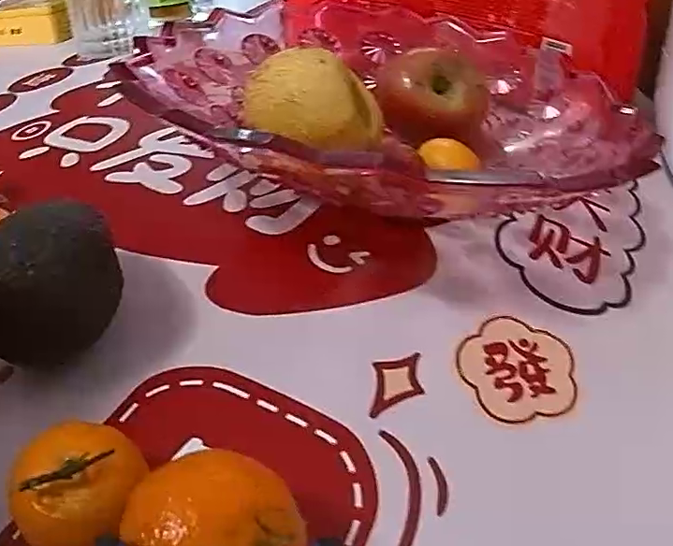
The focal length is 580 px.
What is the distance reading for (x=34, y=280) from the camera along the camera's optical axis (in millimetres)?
159

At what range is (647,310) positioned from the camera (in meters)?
0.252

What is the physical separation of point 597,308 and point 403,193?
11.7 cm

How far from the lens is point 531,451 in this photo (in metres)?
0.181

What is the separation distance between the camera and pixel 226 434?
6.86 inches

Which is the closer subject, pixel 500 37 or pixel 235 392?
pixel 235 392

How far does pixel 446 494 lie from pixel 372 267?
0.110m

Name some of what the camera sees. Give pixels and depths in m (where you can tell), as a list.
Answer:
- apple (435, 91): 0.309 m
- pear (313, 98): 0.248 m
- small orange fruit (447, 156)

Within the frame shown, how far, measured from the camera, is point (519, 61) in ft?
1.160

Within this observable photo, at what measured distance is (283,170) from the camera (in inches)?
8.15

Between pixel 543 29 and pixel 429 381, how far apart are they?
31.6cm

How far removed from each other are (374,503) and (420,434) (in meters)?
0.031

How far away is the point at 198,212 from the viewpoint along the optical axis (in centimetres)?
27.4

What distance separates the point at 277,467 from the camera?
16.6 centimetres

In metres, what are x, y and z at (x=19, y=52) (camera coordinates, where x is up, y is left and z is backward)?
(0.271, 0.335, -0.545)

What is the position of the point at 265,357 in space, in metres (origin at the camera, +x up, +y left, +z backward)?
(-0.030, 0.025, -0.202)

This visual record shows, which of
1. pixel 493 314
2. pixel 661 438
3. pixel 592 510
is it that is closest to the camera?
pixel 592 510

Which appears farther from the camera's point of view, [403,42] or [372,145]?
[403,42]
